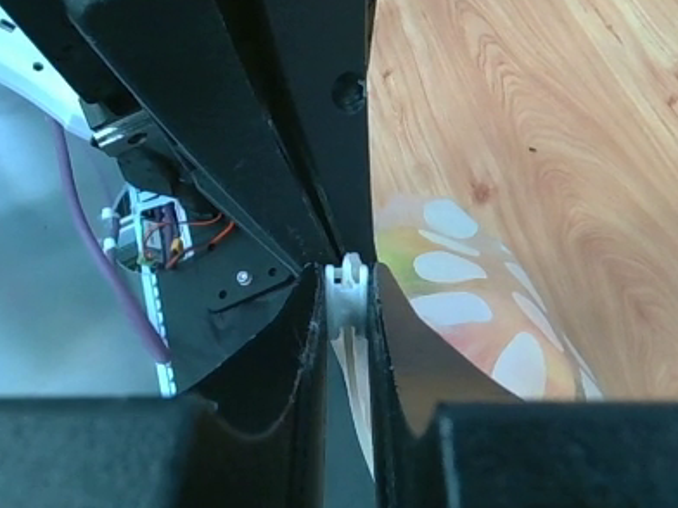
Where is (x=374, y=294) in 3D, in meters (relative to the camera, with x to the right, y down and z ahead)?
(0.007, 0.007, 0.127)

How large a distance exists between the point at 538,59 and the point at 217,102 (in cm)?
41.1

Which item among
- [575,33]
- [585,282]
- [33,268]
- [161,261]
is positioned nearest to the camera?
[585,282]

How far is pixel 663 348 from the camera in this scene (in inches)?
15.22

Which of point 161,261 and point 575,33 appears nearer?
point 575,33

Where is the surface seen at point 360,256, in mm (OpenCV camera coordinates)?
(5, 0, 156)

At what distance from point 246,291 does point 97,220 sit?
16.2 cm

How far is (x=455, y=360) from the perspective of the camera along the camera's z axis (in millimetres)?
95

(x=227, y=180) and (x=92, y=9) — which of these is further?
(x=227, y=180)

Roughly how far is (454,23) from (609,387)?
11.60 inches

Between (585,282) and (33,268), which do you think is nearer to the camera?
(585,282)

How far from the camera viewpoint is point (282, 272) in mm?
475

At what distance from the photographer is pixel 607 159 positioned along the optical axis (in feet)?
1.429

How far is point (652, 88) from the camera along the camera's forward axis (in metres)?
0.441

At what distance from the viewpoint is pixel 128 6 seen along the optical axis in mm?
98

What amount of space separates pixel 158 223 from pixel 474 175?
0.250 m

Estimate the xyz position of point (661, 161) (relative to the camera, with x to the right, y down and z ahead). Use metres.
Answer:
(0.209, -0.060, 0.423)

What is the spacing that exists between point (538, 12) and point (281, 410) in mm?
489

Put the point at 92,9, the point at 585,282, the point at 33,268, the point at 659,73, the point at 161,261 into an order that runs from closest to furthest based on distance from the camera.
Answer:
the point at 92,9 → the point at 585,282 → the point at 659,73 → the point at 161,261 → the point at 33,268

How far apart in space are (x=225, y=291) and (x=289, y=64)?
0.378m

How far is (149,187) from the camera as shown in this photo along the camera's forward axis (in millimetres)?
433

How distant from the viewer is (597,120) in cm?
44.7

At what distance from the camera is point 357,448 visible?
423mm
